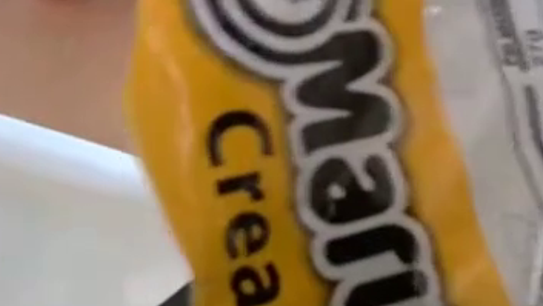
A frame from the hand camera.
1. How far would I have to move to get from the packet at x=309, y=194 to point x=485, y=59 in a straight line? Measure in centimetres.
Roughly 2.4 centimetres in a straight line.
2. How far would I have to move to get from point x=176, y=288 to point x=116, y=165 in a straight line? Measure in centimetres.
Roughly 7.2 centimetres in a straight line.
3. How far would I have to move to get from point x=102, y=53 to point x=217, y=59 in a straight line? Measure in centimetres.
Roughly 31.2 centimetres in a straight line.
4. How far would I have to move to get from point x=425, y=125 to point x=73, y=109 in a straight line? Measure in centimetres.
Roughly 28.8 centimetres in a straight line.
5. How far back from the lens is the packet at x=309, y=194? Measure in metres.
It's 0.050 metres away.
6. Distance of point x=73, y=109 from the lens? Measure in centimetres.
It's about 30.5 centimetres away.
